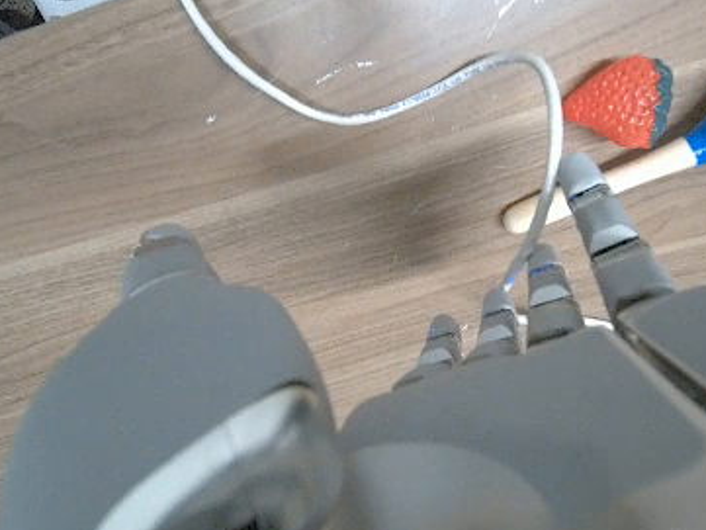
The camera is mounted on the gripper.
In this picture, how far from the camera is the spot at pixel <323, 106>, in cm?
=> Estimated at 24.6 centimetres.
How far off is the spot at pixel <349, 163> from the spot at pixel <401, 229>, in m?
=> Straight line: 0.052 metres.
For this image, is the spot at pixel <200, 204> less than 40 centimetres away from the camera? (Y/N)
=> Y
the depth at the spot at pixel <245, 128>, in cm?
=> 25.3 centimetres, roughly.
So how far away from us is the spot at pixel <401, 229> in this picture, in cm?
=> Roughly 27.9 centimetres from the viewpoint.
